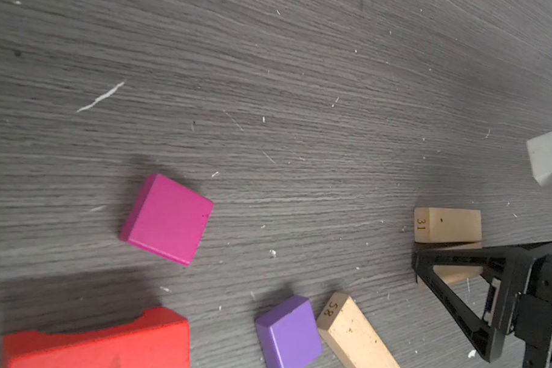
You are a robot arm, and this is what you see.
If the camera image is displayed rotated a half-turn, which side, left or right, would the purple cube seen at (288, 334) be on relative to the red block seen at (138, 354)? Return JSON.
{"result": "left"}

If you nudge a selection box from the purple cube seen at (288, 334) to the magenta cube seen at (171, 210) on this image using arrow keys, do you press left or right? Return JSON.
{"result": "left"}

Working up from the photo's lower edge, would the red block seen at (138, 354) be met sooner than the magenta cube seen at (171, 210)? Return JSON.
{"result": "yes"}

